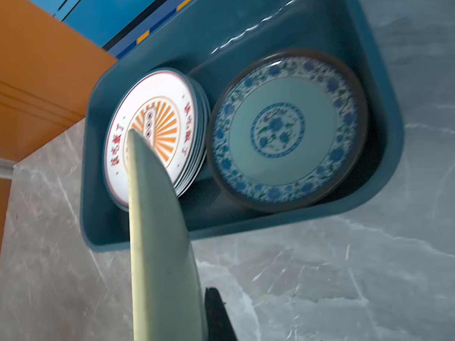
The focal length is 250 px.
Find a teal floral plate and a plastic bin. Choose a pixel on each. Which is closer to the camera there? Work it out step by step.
Teal floral plate: at (286, 132), depth ≈ 24.3 cm
Plastic bin: at (282, 2), depth ≈ 27.9 cm
Comparison: 24.3 < 27.9
Closer: teal floral plate
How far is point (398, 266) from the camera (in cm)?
18.9
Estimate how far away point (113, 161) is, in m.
0.37
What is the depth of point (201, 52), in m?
0.34
